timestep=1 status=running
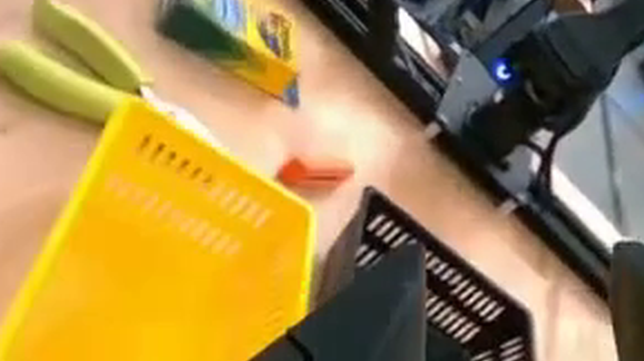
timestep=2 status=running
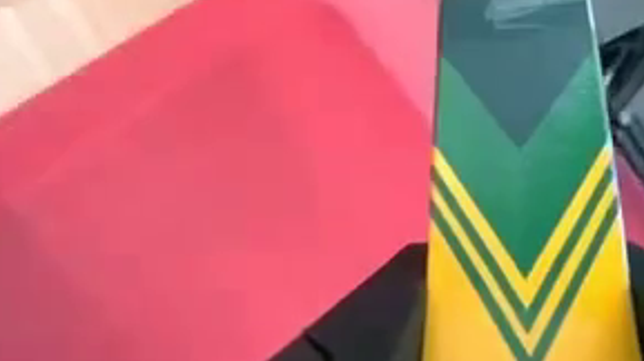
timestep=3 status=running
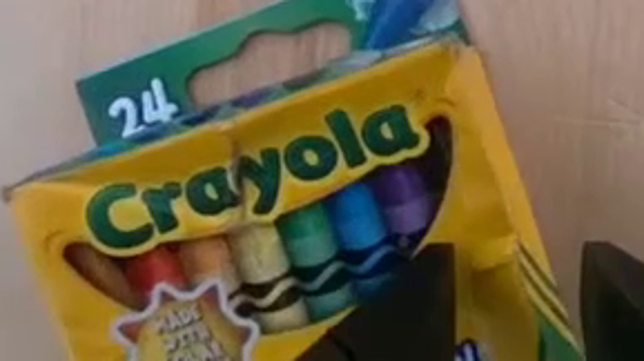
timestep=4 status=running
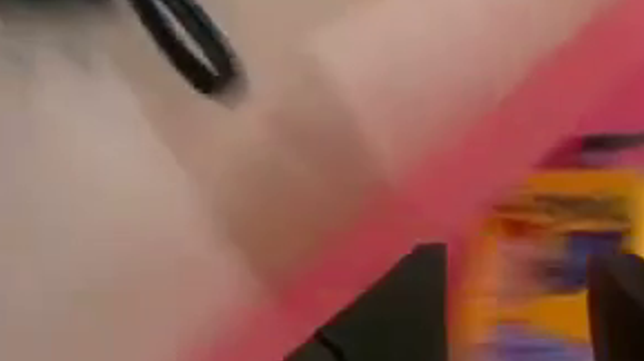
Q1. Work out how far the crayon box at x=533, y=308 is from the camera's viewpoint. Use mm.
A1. 160 mm

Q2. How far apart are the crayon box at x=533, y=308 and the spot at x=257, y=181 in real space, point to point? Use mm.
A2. 79 mm

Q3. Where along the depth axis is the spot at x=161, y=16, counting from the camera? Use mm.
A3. 177 mm

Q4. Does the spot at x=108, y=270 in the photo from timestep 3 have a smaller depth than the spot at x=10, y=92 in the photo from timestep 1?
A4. yes

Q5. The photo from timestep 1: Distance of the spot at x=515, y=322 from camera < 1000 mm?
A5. yes

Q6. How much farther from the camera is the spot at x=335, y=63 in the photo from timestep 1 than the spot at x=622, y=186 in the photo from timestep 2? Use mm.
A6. 354 mm

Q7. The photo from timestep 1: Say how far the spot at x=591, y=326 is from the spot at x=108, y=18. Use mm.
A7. 496 mm

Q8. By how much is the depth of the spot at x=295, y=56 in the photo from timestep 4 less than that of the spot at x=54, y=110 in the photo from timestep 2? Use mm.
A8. 38 mm

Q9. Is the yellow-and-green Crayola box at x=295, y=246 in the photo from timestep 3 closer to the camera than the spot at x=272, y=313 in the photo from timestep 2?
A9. yes

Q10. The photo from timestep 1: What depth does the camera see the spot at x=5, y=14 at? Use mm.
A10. 420 mm

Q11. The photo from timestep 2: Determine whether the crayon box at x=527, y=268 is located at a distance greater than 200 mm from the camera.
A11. no

